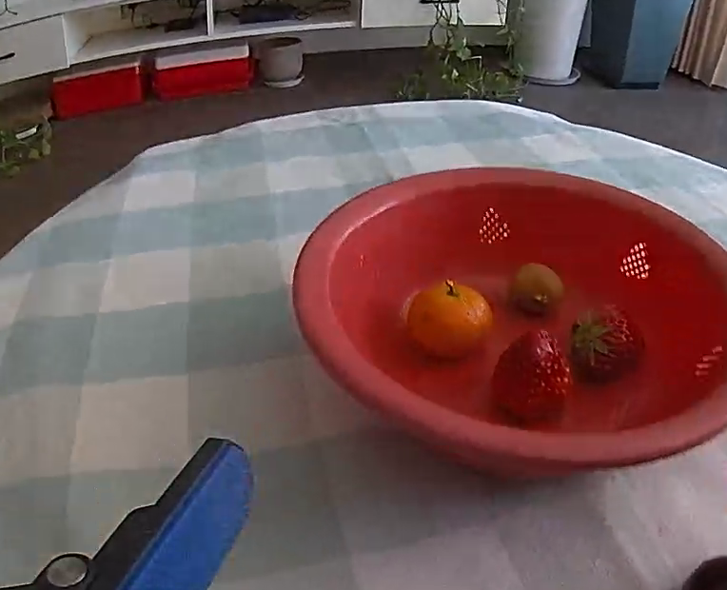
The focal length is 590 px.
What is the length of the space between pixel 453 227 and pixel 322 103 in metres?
1.650

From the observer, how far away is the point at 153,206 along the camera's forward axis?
0.393 m

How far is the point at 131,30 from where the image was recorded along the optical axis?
1.846 m

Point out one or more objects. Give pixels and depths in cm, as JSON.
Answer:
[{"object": "small brown fruit", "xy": [537, 288], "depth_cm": 28.4}, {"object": "pale green checked cloth", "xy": [35, 336], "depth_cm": 28.7}, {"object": "mandarin", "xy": [449, 319], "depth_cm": 25.7}, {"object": "red bowl", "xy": [321, 279], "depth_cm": 23.3}]

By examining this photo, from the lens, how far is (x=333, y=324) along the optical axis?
0.689ft

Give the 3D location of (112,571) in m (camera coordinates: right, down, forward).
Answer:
(-0.038, 0.039, 0.074)

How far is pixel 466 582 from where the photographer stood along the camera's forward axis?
0.186 meters

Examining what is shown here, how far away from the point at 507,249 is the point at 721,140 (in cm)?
185.3

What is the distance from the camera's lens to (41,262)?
34.3 centimetres

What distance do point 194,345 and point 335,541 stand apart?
12.7 cm

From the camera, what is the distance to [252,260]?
342 millimetres

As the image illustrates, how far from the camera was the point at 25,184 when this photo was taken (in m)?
1.486

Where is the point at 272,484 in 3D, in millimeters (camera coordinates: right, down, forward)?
(-38, 73, 222)

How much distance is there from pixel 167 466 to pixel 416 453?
0.103m

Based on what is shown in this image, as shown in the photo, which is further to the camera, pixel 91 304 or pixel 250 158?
pixel 250 158

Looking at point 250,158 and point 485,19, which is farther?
point 485,19

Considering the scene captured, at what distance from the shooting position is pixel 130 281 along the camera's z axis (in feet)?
1.070

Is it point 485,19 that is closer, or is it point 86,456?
point 86,456
